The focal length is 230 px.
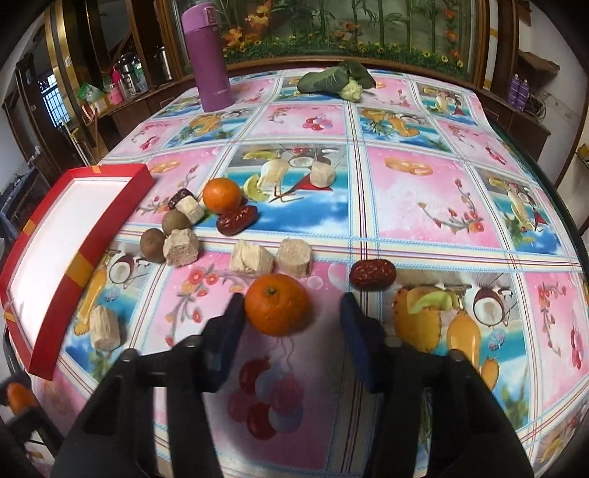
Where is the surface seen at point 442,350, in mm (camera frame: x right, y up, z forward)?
(88, -63, 99)

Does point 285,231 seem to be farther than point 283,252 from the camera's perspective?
Yes

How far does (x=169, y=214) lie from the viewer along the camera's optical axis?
157 mm

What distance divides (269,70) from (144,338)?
4.268ft

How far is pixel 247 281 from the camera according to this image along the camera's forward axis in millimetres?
141

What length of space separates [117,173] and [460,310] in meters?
0.39

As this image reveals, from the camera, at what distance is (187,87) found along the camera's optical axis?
1.06m

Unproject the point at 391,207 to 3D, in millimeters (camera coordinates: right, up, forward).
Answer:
(81, 28, 169)

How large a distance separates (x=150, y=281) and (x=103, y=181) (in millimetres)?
232

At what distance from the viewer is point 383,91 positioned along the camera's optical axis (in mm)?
352

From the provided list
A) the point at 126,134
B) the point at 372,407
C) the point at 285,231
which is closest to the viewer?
the point at 372,407

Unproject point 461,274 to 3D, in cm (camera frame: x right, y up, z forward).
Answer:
(12.1, -2.3, 12.6)

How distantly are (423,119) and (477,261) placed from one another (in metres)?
0.28

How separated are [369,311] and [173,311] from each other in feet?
0.41

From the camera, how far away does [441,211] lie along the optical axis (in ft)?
0.53

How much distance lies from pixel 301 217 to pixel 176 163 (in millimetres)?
189

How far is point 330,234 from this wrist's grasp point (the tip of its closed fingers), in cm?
5.7

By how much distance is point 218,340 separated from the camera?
7.7 centimetres

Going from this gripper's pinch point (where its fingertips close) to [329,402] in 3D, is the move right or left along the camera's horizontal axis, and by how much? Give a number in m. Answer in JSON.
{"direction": "right", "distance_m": 0.018}

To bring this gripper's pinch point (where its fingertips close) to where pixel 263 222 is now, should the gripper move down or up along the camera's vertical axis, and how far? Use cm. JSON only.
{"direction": "up", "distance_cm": 5.2}

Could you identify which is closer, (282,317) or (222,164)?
(282,317)

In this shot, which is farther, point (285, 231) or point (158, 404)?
point (285, 231)

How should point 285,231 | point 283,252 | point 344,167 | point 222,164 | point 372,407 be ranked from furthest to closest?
point 222,164, point 344,167, point 285,231, point 283,252, point 372,407

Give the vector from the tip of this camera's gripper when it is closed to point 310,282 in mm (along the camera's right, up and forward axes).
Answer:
(10, 12, 8)

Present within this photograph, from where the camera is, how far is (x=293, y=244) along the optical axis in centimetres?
13.9

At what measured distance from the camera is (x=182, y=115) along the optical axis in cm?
37.7

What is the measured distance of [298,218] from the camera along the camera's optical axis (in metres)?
0.17
